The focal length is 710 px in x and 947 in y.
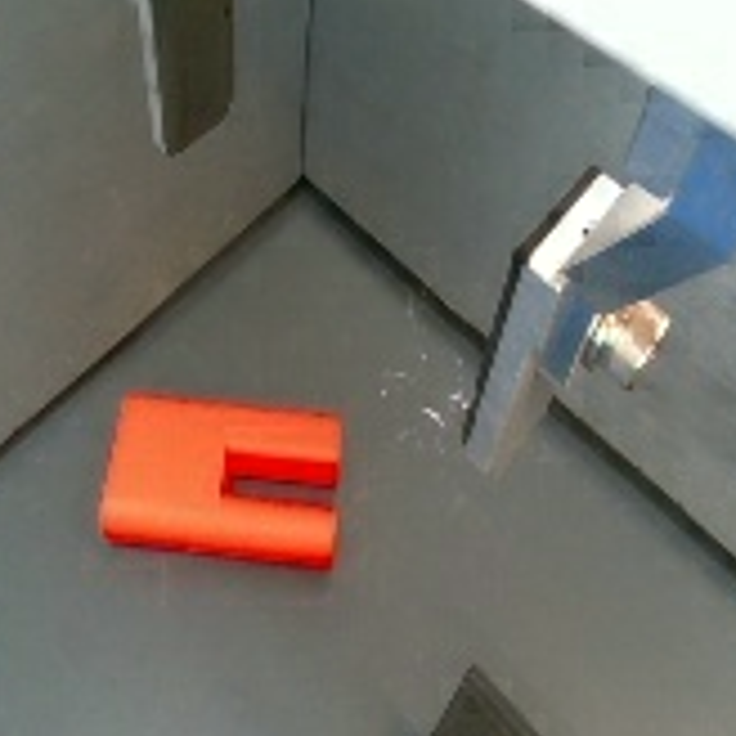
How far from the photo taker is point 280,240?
39.4cm

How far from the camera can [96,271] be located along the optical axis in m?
0.334

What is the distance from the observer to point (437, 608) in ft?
0.990

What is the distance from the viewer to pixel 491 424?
133mm

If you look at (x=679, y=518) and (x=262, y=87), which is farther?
(x=262, y=87)

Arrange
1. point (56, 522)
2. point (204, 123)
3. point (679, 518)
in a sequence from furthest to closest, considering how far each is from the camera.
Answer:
point (679, 518) > point (56, 522) > point (204, 123)

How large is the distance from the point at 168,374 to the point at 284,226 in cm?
9.8

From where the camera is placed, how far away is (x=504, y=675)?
0.291 metres

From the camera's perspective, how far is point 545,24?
35.2 cm

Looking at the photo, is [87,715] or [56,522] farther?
[56,522]

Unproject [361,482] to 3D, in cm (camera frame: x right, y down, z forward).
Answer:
(-0.4, 4.0, 32.7)

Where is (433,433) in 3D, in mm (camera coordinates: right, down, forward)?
(30, 24, 343)

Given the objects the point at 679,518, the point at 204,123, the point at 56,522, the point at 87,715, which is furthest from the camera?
the point at 679,518

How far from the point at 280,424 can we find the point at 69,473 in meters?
0.101

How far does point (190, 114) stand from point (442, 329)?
22.5cm

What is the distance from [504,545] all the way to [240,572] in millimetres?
117

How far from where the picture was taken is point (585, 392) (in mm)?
342

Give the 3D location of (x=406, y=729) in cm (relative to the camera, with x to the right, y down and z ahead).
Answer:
(1.5, 10.7, 27.7)

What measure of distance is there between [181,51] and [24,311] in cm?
20.0

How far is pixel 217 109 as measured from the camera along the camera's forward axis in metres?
0.174

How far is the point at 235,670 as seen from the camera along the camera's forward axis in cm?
28.0

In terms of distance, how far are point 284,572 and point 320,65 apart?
21.9 cm

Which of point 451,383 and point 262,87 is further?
point 262,87
